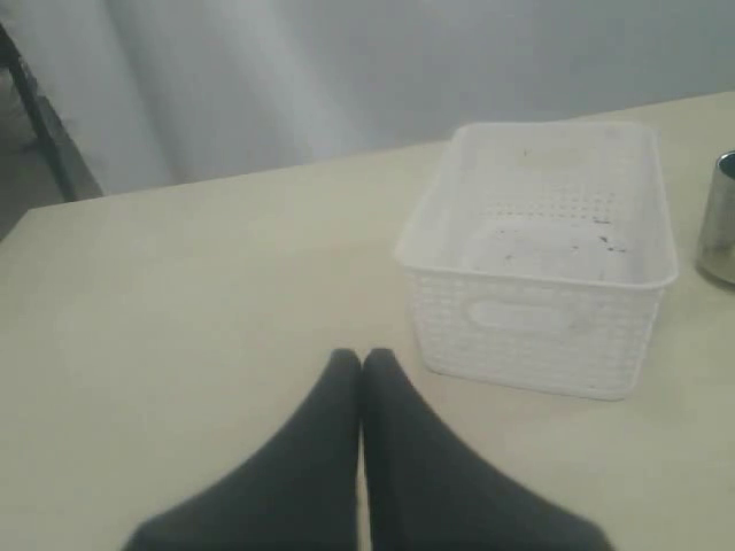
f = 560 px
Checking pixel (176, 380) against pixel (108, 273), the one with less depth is pixel (176, 380).
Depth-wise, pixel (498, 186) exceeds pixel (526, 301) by 195 mm.
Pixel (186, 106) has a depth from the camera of 820 mm.
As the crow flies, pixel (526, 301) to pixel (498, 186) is 214 mm.
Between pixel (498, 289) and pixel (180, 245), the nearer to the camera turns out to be pixel (498, 289).
